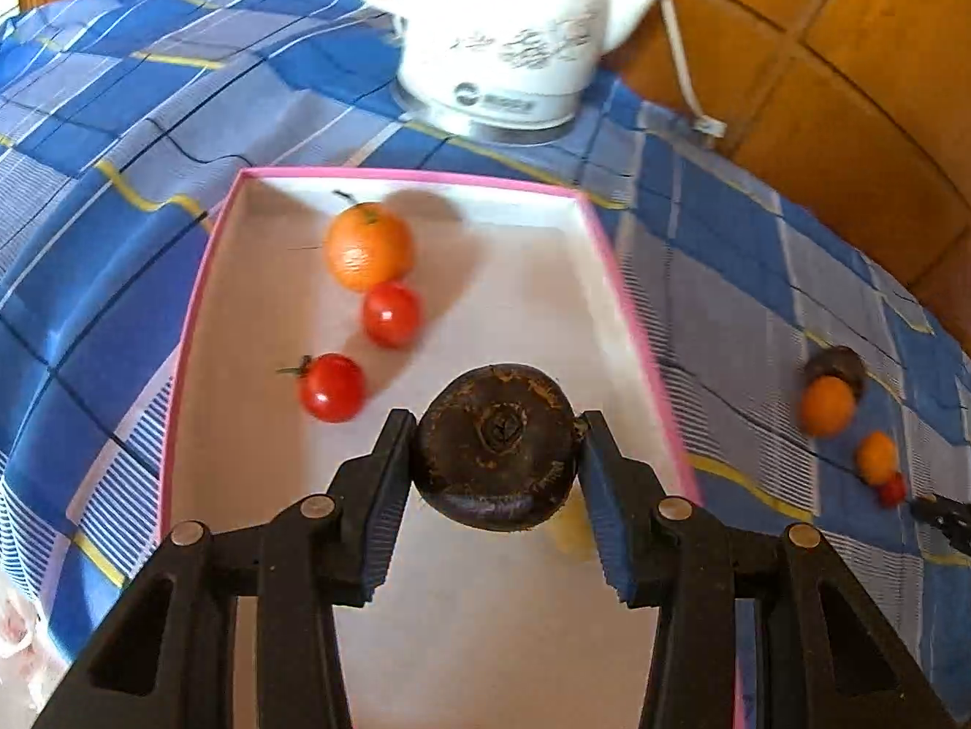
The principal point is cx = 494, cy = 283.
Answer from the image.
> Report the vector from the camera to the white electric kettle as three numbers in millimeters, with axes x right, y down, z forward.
11, -182, 236
